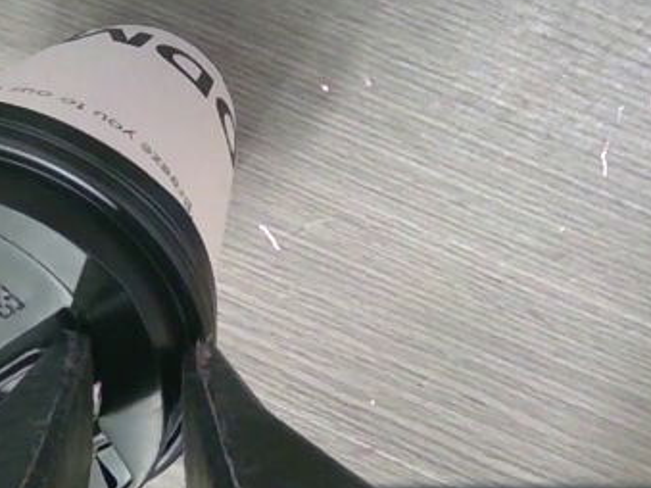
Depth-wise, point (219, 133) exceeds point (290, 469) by 116 mm.
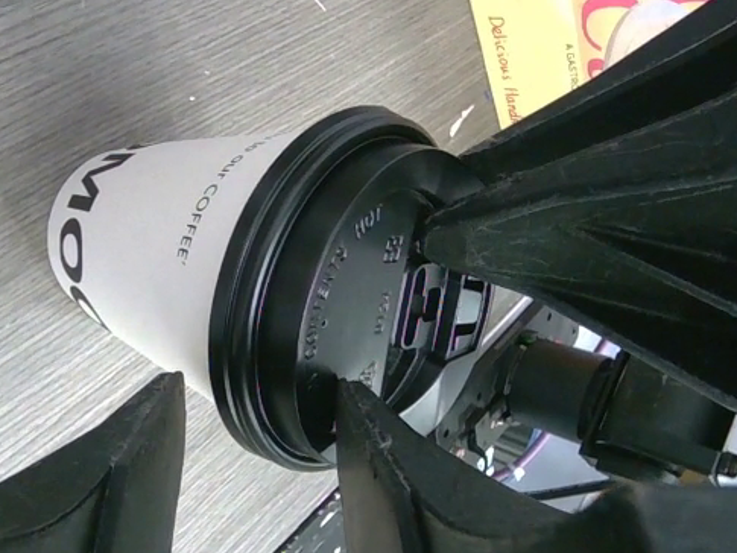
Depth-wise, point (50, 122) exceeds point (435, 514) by 126 mm.
